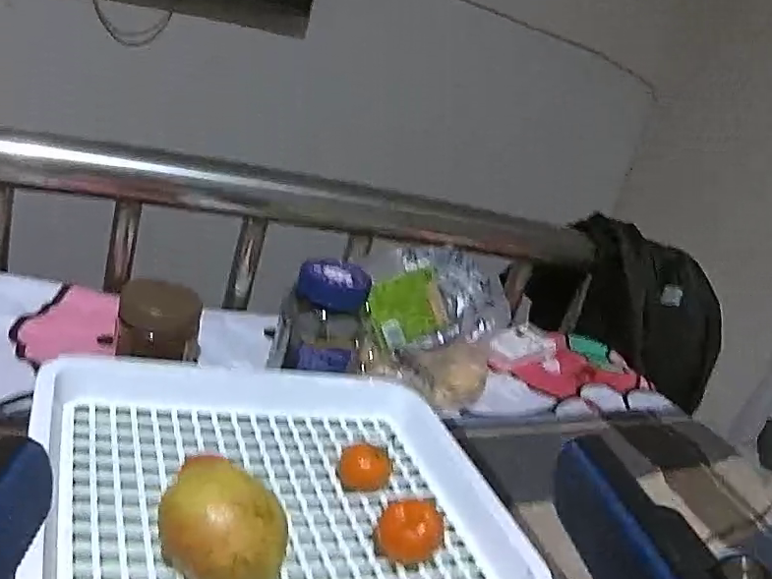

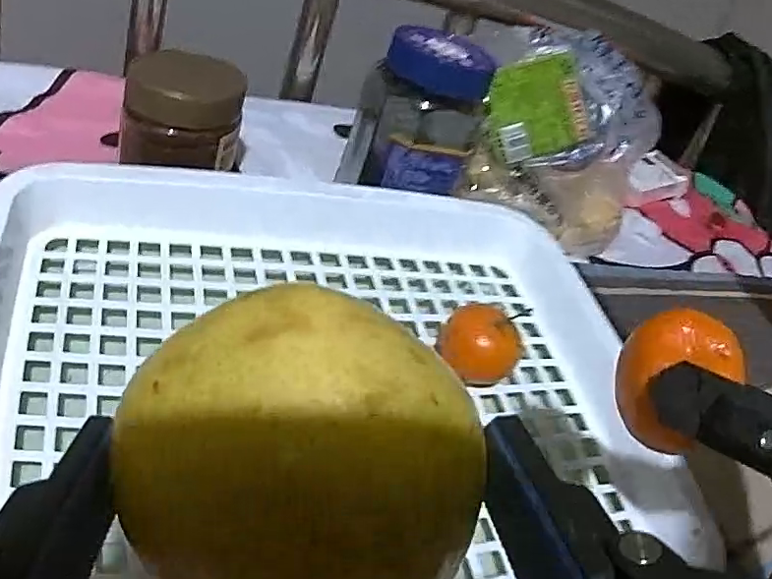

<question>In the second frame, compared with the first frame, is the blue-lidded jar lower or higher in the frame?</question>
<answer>Higher</answer>
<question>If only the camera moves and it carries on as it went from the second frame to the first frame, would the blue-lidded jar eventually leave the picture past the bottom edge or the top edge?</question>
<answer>The bottom edge</answer>
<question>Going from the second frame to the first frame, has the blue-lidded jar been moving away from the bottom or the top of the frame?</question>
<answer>The top</answer>
